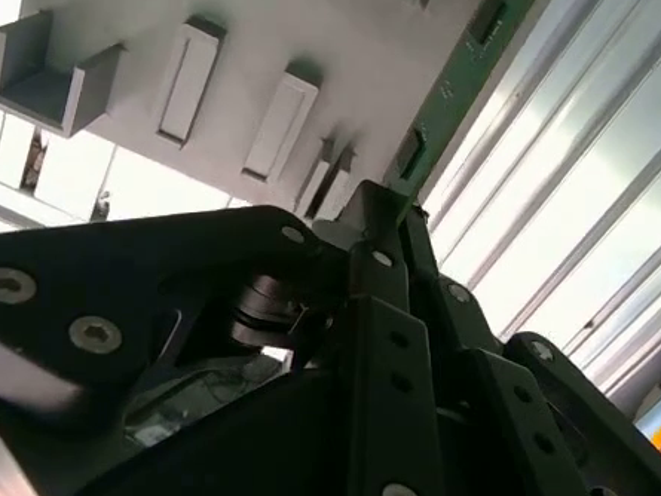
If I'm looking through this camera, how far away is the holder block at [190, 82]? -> 268mm
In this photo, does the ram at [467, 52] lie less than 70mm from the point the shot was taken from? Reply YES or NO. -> NO
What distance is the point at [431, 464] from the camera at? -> 71mm
